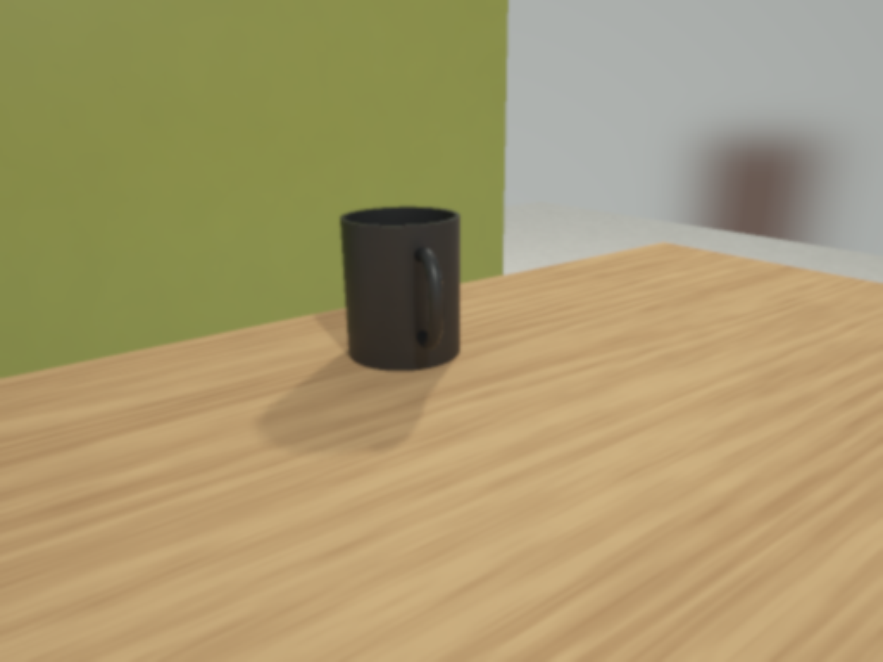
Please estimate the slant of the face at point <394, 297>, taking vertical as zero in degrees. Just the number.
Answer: 0
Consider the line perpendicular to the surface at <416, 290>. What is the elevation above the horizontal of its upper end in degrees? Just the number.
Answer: 0
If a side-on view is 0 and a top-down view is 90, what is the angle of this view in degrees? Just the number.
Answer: 19
